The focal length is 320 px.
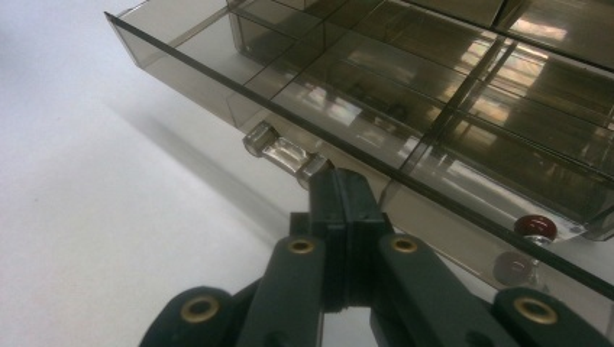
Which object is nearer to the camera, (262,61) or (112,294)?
(112,294)

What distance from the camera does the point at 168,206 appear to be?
6.22 inches

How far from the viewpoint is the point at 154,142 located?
7.20 inches

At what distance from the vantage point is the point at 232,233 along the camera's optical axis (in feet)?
0.49

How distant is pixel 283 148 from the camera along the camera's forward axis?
0.11 m

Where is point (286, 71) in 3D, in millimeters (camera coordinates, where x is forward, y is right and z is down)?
(216, -14, -70)

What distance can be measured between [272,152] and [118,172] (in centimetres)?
10.8

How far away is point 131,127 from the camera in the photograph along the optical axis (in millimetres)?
190

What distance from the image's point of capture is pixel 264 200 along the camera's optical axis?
6.28 inches

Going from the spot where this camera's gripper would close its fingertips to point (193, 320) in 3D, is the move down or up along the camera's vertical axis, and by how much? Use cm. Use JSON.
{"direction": "down", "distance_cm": 1.8}

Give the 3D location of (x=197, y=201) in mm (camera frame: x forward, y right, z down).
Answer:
(159, -55, 14)

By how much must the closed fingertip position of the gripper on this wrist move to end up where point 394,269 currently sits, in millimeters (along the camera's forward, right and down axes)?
(-51, 8, 12)

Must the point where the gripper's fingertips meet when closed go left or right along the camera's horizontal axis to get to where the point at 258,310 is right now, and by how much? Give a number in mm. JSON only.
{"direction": "left", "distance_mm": 17}

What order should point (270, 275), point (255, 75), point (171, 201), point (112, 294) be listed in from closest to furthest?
point (270, 275) → point (112, 294) → point (171, 201) → point (255, 75)

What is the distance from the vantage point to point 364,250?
7.6 cm

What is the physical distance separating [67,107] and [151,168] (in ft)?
0.28

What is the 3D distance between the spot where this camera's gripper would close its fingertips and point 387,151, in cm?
7.6

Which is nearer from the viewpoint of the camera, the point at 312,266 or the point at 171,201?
the point at 312,266

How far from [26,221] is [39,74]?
0.415 ft

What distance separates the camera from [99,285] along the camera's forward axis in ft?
0.44

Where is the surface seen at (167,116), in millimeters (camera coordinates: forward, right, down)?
(196, -87, -36)

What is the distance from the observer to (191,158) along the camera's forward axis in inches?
6.91

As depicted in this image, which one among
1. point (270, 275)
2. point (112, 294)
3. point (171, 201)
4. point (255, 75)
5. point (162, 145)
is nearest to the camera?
point (270, 275)

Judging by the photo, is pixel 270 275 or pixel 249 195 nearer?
pixel 270 275

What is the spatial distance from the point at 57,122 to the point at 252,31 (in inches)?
5.32

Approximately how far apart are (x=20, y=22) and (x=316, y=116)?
269 millimetres
